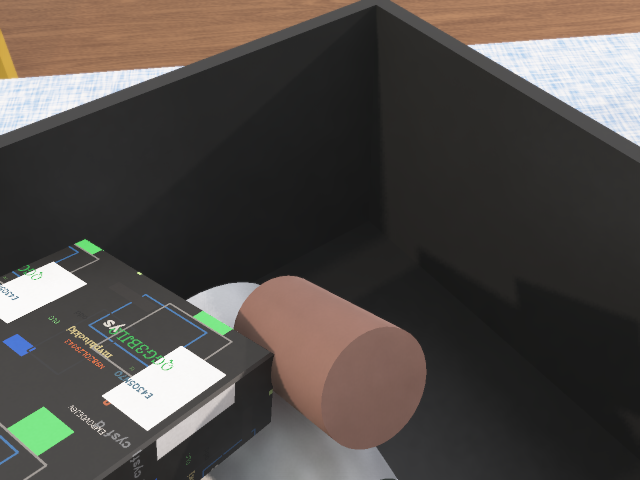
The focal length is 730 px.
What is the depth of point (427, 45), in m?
0.272
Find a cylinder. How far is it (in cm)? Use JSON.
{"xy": [335, 360], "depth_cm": 17.8}
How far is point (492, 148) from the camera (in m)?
0.267
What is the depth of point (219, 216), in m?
0.303
